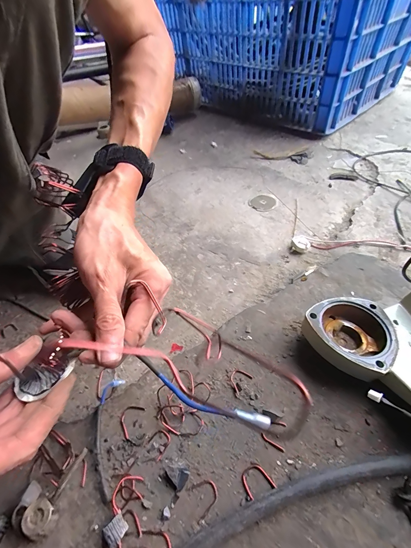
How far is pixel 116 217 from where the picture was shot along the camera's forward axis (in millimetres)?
225

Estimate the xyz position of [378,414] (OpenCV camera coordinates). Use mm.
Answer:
(155, 126, 239)

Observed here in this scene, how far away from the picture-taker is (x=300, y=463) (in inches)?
8.71

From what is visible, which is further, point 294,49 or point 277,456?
point 294,49

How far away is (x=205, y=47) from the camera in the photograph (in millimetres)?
768

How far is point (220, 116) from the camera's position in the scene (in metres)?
0.871

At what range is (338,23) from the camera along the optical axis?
0.532 metres

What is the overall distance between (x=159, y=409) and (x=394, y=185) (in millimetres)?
577

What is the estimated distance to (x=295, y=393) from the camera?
25.7cm

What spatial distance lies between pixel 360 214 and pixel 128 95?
0.419m

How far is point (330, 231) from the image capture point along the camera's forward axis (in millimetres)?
465

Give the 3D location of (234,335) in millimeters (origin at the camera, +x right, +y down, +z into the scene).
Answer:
(33, 70, 303)

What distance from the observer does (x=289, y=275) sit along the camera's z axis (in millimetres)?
411

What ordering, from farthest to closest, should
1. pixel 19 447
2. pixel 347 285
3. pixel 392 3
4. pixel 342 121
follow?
pixel 342 121
pixel 392 3
pixel 347 285
pixel 19 447

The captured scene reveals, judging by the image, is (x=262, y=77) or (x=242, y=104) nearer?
(x=262, y=77)

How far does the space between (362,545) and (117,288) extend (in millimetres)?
254

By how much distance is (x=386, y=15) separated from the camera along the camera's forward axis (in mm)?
592

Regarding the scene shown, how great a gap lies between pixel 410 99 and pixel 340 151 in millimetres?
422

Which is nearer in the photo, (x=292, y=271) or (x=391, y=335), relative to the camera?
(x=391, y=335)

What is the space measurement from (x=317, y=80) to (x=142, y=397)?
2.443 feet

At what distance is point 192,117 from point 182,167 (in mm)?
361

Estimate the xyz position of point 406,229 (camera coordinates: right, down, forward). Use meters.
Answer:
(0.337, -0.074, 0.446)

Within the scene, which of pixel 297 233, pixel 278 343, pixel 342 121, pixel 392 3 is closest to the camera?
pixel 278 343
